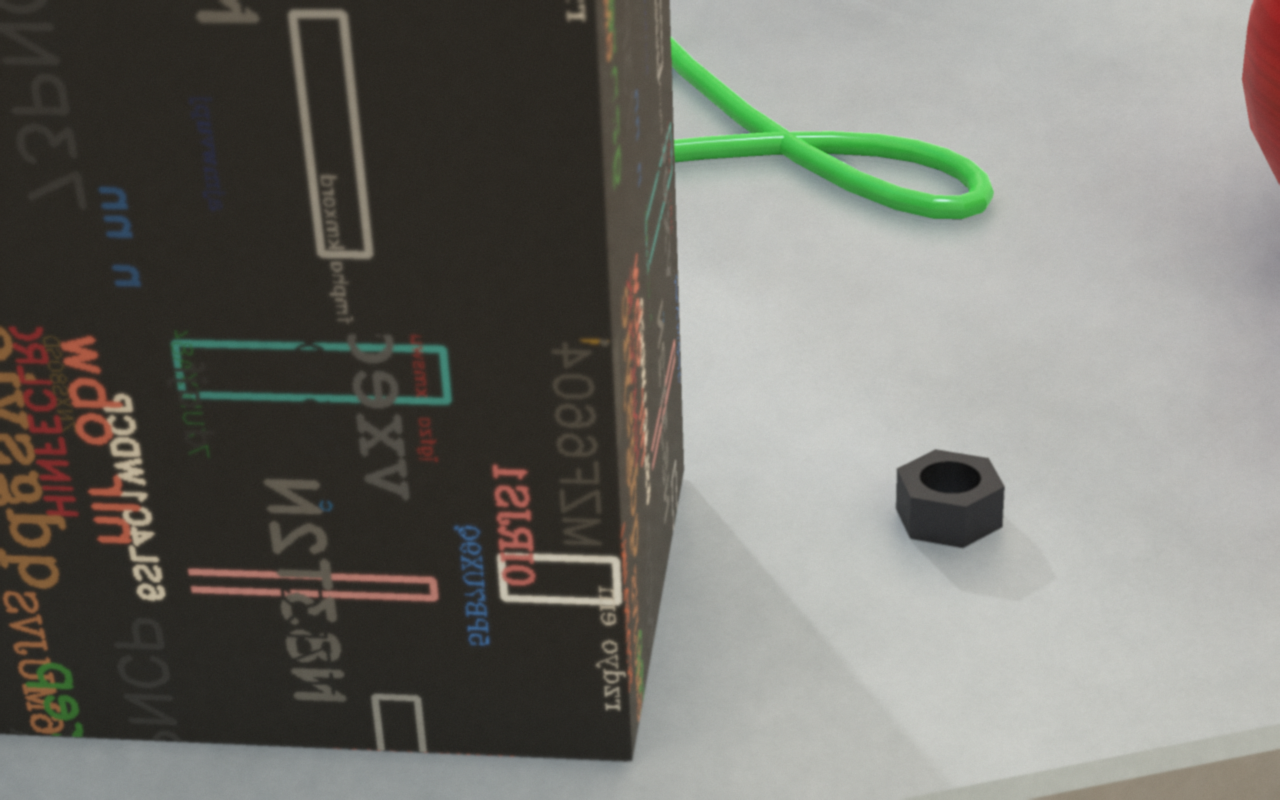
more distant: the nut at (949, 498) or pixel (1136, 182)	pixel (1136, 182)
proximity winner pixel (1123, 155) vs pixel (231, 435)	pixel (231, 435)
pixel (624, 23) distance from lens	0.231 m
